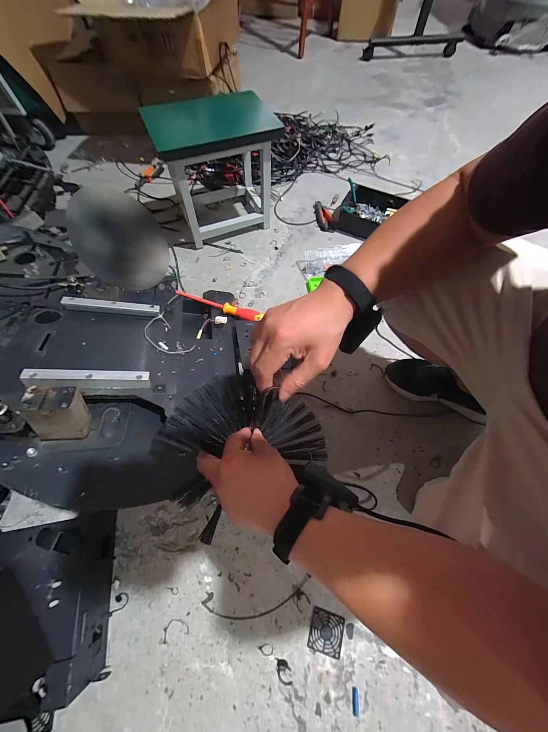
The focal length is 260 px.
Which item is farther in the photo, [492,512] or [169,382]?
[169,382]

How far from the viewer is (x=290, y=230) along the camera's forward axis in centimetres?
96.4

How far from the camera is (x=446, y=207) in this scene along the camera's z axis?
291 millimetres

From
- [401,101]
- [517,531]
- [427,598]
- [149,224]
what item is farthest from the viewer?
[401,101]

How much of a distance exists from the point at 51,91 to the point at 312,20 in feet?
6.047

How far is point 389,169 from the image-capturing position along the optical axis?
1.092m

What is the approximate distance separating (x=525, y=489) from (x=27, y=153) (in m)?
1.637

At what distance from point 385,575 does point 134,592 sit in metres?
0.557

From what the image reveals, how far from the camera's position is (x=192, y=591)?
51.2 centimetres

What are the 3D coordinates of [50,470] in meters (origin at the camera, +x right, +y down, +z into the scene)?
(-0.334, 0.156, 0.387)

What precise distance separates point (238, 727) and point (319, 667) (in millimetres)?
159

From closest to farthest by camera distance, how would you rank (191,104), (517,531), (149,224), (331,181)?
(517,531) → (191,104) → (149,224) → (331,181)

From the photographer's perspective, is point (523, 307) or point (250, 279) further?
point (250, 279)

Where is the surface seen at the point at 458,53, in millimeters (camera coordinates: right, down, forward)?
(1140, -1924, 1596)

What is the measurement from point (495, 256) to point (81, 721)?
984 mm

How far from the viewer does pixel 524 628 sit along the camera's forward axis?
6.73 inches

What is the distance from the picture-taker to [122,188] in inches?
42.57

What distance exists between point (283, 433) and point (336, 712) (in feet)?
1.635

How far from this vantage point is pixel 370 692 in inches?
17.84

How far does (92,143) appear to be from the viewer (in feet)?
4.067

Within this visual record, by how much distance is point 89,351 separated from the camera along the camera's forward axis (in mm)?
490

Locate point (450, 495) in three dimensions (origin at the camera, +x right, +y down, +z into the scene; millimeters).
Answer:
(210, 154, 308)

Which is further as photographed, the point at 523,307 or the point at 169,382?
the point at 169,382
